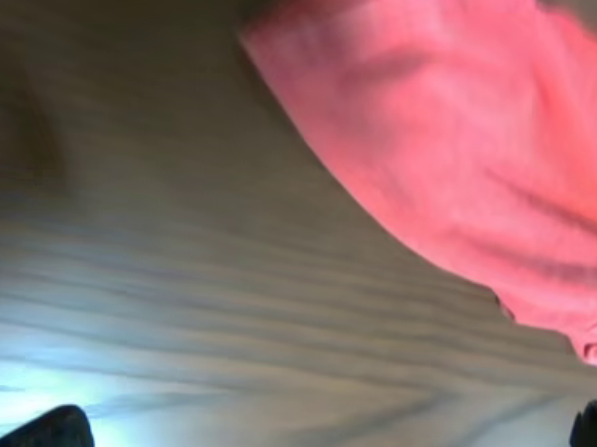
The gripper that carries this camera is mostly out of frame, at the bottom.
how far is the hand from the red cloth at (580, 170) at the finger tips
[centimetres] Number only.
21.6
